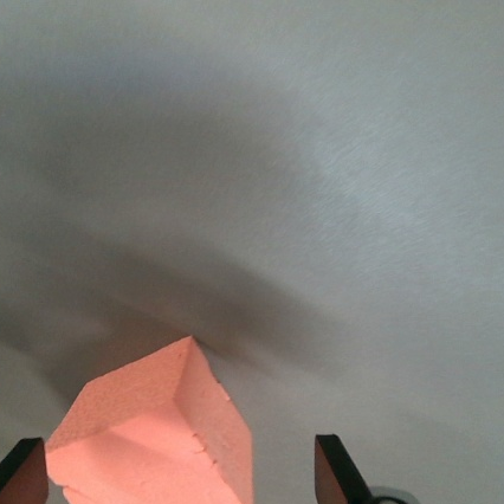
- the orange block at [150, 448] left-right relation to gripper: Left.
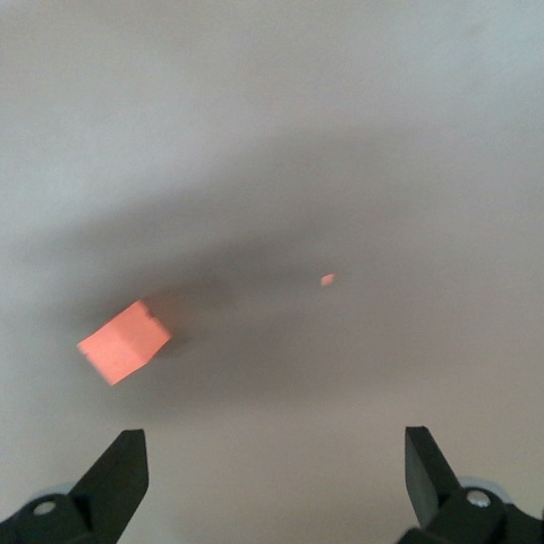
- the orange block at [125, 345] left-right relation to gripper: Left.
